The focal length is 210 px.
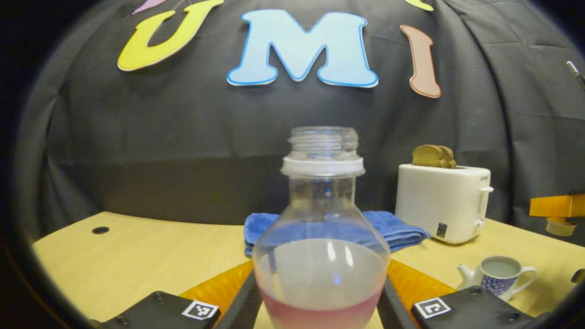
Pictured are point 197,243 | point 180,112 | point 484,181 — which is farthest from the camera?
point 180,112

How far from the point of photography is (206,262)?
28.2 centimetres

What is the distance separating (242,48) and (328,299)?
554 mm

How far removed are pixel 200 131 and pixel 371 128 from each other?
39.8 cm

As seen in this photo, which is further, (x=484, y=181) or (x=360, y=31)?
(x=360, y=31)

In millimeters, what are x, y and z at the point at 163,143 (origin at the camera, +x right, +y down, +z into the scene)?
(-319, -61, 423)

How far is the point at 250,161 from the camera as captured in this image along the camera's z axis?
436mm

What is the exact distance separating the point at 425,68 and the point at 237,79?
0.546m

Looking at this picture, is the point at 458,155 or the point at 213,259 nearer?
the point at 213,259

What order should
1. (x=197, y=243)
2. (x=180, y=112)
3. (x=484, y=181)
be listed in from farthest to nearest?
(x=180, y=112) > (x=197, y=243) > (x=484, y=181)

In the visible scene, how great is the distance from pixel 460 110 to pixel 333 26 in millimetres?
493

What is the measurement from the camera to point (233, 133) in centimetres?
43.1

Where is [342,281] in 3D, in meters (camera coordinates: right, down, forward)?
(0.019, 0.055, 0.068)

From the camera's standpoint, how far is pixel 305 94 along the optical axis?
17.07 inches

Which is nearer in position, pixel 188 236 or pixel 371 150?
pixel 188 236

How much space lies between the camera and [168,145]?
424mm

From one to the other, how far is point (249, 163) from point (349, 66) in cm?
35.7

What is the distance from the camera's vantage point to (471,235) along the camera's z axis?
0.831ft

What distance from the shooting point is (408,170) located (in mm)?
393

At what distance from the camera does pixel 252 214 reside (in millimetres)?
408

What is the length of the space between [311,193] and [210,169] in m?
0.402

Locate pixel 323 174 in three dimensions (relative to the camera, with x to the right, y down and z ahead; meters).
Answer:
(0.012, 0.005, 0.078)

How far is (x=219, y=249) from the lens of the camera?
0.333m
